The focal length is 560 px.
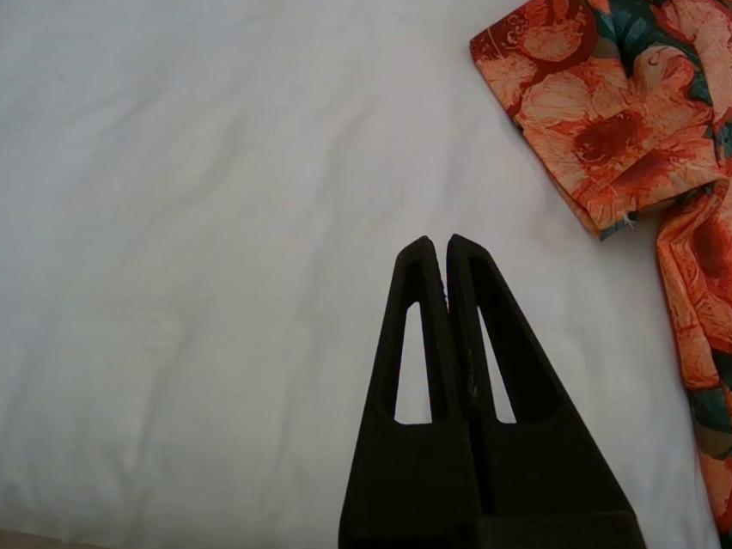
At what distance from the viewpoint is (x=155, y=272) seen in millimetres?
302

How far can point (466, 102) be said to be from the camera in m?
0.346

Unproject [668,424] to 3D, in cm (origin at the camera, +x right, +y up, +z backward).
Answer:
(14.4, -7.1, -25.7)

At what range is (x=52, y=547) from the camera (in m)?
0.308

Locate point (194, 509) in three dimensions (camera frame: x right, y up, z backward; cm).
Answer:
(-8.3, -11.5, -27.6)

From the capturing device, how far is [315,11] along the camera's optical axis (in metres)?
0.370

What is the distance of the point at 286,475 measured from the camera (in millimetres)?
269

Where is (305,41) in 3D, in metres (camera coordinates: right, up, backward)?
(-0.038, 0.149, -0.360)

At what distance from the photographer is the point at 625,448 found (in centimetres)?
25.1

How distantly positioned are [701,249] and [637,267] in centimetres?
3.4

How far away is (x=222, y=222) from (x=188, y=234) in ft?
0.064

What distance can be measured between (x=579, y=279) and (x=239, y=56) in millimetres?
247

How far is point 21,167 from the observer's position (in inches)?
13.12

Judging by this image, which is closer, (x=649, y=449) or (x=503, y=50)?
(x=649, y=449)

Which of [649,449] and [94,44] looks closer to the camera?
[649,449]

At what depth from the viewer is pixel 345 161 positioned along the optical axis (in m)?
0.322

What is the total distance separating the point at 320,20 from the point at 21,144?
0.647 ft

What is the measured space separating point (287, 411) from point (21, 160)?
0.219 metres

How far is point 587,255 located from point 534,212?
0.037 meters

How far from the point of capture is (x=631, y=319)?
0.905 ft
